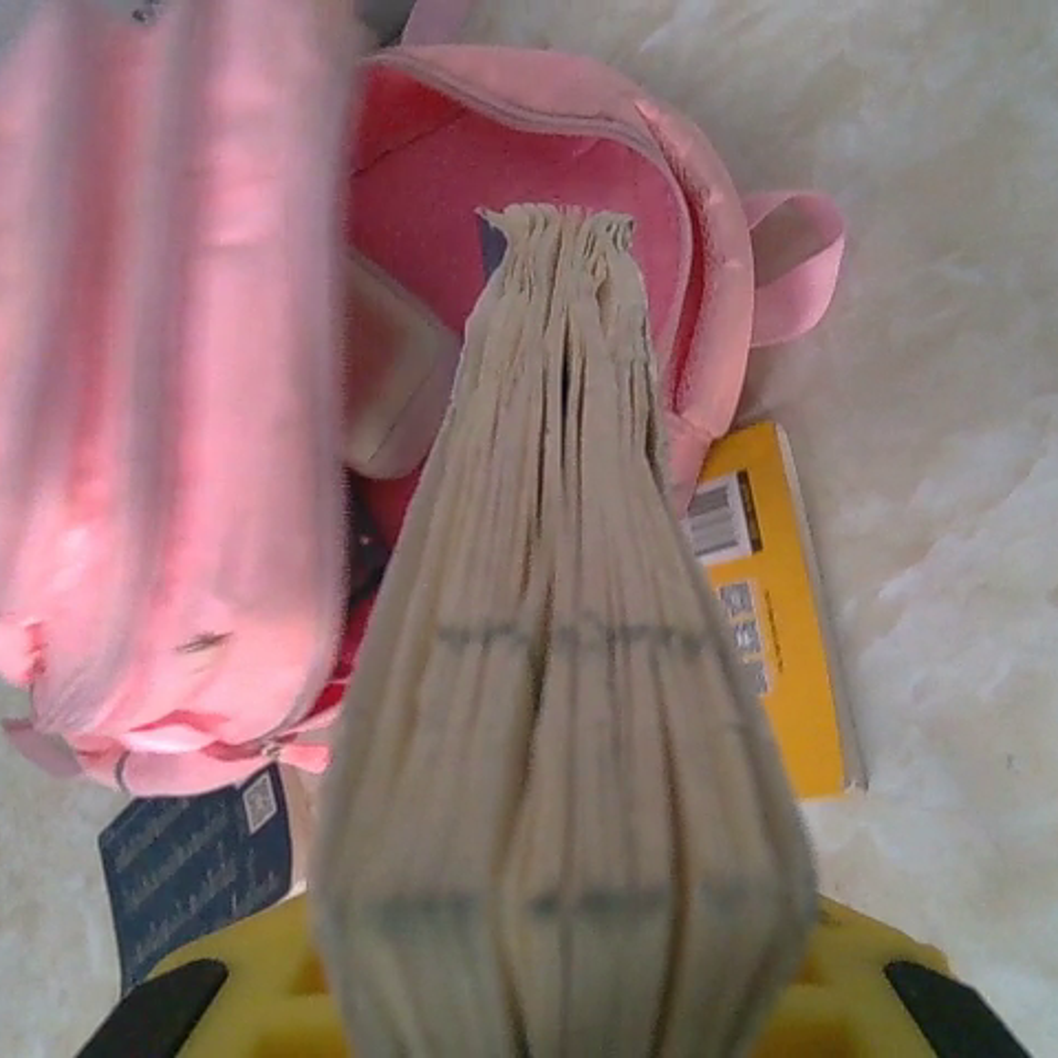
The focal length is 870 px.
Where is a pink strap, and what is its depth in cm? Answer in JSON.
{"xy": [796, 225], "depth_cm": 34.2}
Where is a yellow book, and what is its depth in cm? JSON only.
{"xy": [746, 527], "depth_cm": 33.7}
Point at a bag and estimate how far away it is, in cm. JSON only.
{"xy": [135, 362], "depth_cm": 25.1}
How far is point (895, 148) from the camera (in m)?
0.342
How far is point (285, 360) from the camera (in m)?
0.248
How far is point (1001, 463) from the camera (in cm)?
30.1
